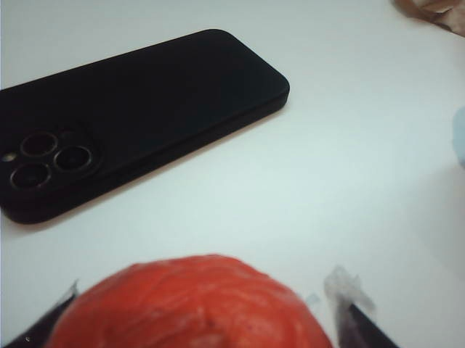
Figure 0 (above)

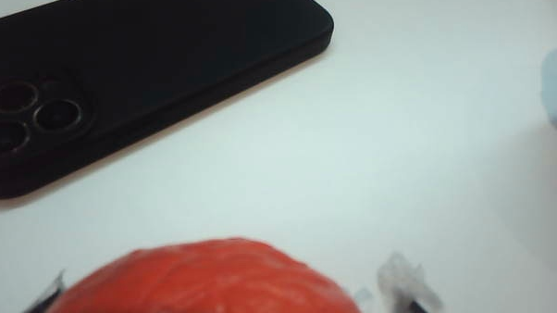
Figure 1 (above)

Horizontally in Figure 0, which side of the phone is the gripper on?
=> Right.
